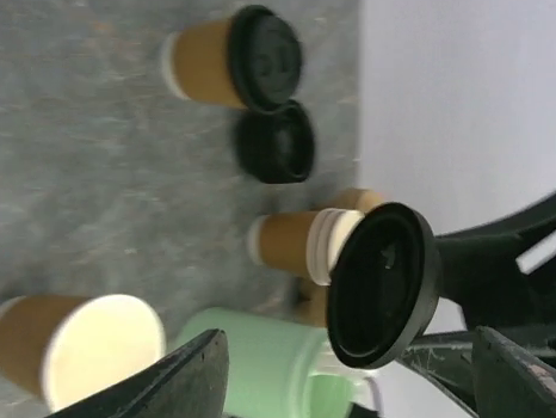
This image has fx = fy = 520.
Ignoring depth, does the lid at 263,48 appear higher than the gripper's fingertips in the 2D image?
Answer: yes
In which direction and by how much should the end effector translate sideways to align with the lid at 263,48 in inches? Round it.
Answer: 3 in to the left
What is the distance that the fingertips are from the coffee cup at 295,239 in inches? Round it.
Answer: 17 in
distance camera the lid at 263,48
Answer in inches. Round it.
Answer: 17 in
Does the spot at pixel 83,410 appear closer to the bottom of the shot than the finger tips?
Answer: yes
